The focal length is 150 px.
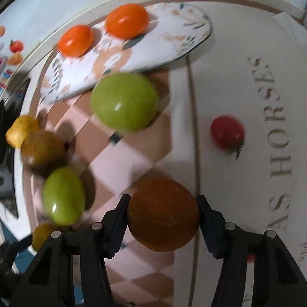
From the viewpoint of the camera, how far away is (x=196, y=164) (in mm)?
127

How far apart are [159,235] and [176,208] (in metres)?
0.022

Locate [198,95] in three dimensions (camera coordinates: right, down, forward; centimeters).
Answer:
(4.4, -5.8, 13.3)

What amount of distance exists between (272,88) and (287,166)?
87 mm

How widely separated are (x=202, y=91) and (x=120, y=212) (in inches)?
5.17

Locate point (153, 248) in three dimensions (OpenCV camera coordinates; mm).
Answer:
(-1, 67, 88)

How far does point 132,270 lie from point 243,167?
170 millimetres

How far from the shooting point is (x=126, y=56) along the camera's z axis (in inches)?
6.14

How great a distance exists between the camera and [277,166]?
0.103 meters

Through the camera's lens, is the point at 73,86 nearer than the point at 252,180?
No

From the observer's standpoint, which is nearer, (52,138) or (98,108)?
(98,108)

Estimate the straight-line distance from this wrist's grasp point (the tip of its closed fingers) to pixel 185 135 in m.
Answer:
0.063

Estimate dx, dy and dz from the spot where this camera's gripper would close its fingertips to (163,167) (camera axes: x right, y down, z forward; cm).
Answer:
(0.0, -2.9, 0.9)

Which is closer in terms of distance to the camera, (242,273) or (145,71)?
(242,273)

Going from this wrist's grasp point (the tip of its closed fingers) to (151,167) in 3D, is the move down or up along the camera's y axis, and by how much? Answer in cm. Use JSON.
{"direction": "up", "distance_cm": 2.9}

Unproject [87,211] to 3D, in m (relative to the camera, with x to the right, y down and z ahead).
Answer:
(-0.083, 0.070, 0.158)

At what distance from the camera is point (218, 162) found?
12.2 centimetres

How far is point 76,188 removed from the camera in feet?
0.440

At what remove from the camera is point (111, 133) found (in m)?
0.157

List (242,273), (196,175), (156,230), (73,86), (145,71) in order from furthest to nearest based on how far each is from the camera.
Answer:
1. (73,86)
2. (145,71)
3. (196,175)
4. (156,230)
5. (242,273)

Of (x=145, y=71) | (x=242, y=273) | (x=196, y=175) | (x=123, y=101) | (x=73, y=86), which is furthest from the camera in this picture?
(x=73, y=86)

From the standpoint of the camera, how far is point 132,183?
0.144 m

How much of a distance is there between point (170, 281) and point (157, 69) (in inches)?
9.76

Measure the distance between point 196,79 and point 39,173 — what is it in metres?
0.206

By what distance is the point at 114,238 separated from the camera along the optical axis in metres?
0.073

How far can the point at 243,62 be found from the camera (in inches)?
4.73

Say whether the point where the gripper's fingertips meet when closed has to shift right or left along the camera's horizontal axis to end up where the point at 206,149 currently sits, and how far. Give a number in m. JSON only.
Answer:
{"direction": "right", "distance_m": 0.039}
